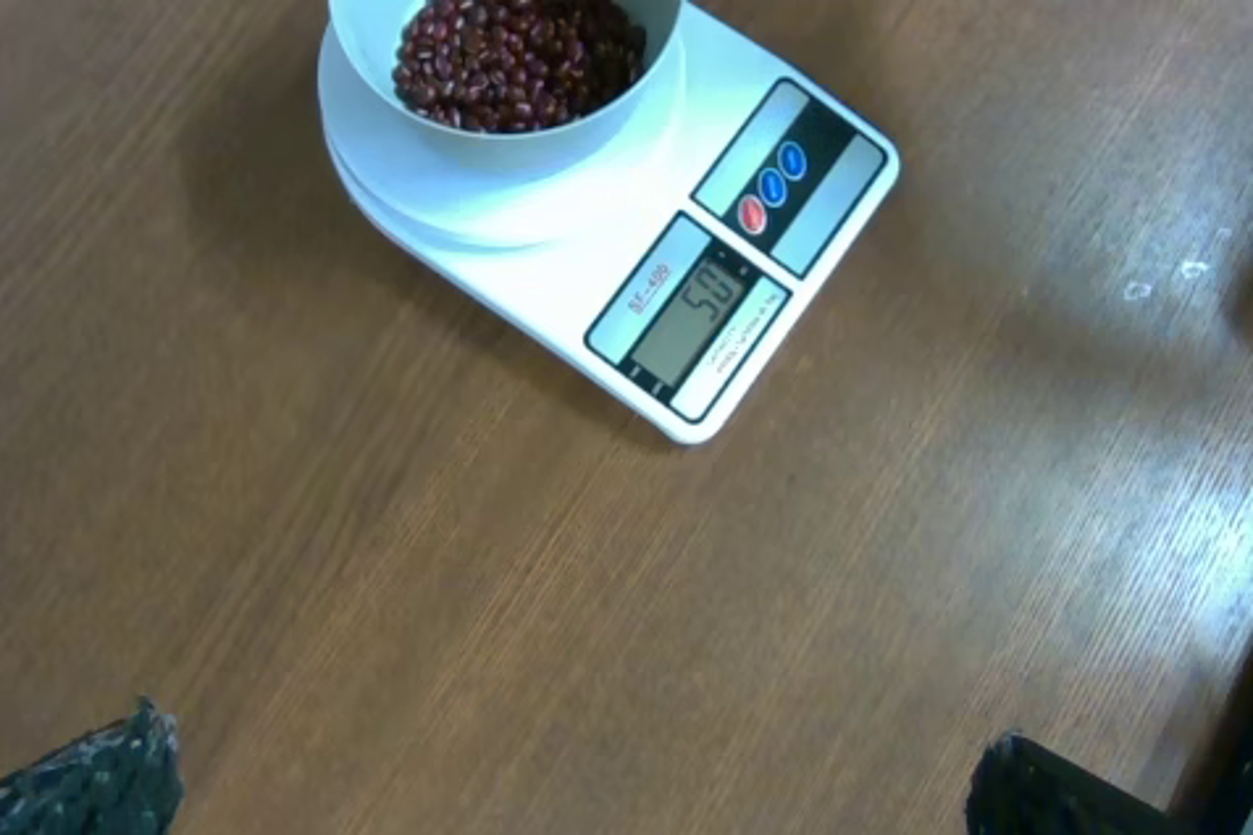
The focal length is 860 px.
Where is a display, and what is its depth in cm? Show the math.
Location: (700, 311)
Edge pixels: (651, 371), (728, 271)
Apparent size = √((728 - 651)² + (371 - 271)²) = 126 px
Physical size ≈ 5.1 cm
Distance from the camera = focal length · physical size / apparent size = 860 · 5.1 / 126 = 34.8 cm
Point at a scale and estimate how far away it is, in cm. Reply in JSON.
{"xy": [652, 253], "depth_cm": 33.1}
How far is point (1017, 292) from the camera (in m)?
0.350
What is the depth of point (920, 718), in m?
0.319
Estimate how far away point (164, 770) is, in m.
0.093
